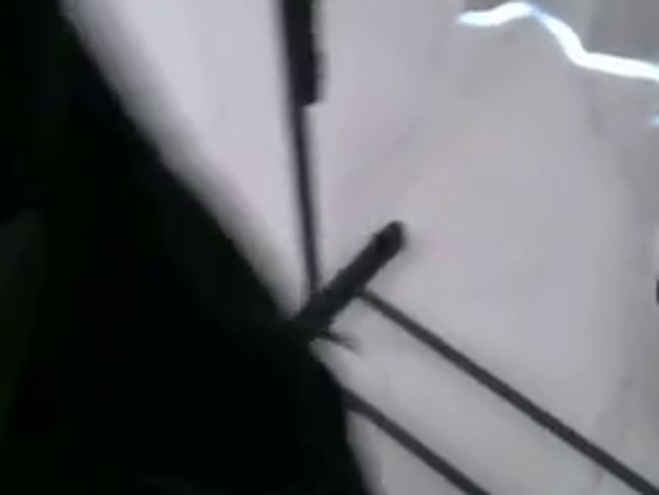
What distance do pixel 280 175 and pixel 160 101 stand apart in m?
0.28

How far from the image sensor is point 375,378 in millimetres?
1215

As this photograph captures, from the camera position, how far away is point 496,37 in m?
1.54

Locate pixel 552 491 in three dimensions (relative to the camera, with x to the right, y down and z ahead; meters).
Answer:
(0.294, 0.322, 1.117)

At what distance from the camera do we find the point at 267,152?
1.43 metres

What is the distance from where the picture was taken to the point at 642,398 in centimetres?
118.1

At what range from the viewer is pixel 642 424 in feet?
3.81

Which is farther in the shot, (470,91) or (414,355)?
(470,91)

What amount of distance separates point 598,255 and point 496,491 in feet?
1.35

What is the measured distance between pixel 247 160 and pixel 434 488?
24.72 inches

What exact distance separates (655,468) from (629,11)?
0.70 metres

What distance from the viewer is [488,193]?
4.526 ft

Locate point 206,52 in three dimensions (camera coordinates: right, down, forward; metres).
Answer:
(-0.233, -0.367, 1.567)

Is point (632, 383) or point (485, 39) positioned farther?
point (485, 39)

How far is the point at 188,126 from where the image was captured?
57.77 inches

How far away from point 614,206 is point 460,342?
348 mm

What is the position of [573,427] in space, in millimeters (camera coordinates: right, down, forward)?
(333, 246, 1161)

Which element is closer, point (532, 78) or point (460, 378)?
point (460, 378)

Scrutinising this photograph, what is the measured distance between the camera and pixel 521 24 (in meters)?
1.55

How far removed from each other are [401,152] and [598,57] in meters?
0.38

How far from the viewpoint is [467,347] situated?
48.67 inches
